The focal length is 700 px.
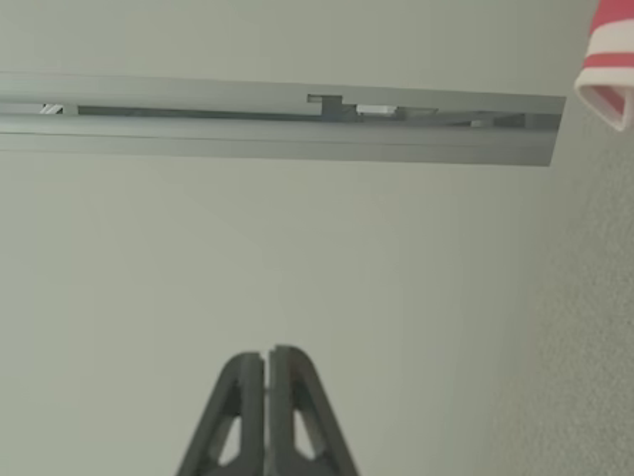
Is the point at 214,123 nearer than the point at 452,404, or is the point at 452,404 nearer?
the point at 214,123

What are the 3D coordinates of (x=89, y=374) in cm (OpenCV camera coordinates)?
(-28.6, 16.9, 84.7)

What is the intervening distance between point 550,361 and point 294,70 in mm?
420

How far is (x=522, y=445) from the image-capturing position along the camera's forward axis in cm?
42.5

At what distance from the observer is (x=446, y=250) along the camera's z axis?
782 millimetres

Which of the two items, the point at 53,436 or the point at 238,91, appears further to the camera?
the point at 53,436

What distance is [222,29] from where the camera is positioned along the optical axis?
0.693 metres

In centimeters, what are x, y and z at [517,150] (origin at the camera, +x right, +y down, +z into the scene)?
(20.2, -8.8, 74.3)

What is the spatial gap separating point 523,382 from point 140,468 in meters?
0.639

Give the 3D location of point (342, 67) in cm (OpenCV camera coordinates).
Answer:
(2.3, -16.6, 70.8)

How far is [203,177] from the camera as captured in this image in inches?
29.49

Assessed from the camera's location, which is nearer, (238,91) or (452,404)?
(238,91)

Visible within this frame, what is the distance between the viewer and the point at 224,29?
0.692 metres

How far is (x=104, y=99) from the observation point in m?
0.719

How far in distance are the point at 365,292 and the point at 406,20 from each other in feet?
0.954

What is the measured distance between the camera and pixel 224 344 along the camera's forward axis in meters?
0.830

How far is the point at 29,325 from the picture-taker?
0.818 meters

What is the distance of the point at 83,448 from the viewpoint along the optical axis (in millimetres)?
893

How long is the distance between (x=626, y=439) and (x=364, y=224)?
48.8 cm

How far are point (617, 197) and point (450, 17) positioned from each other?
0.403m

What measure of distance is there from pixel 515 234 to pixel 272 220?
259mm
